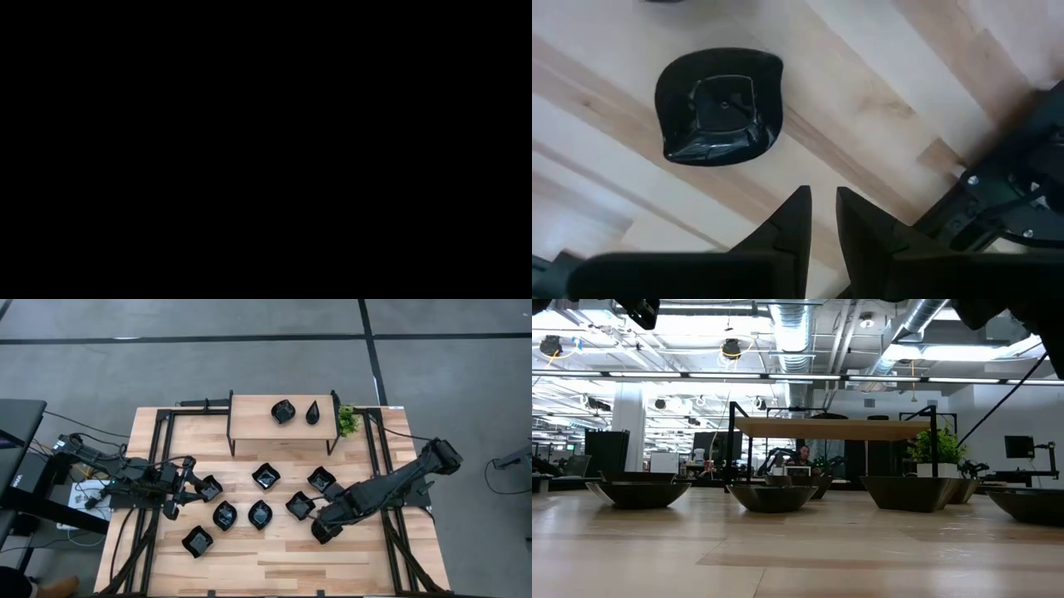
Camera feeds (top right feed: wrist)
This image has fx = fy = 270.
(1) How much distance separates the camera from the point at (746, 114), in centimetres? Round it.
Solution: Close to 21 cm.
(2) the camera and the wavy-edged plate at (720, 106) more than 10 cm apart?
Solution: yep
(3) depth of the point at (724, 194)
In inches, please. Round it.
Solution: I'd say 10 in.
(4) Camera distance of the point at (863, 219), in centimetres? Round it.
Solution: The camera is 8 cm from the point at (863, 219).
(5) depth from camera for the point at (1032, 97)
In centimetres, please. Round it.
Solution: 25 cm, roughly.
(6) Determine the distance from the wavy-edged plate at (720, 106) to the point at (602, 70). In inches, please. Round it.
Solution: Approximately 4 in.
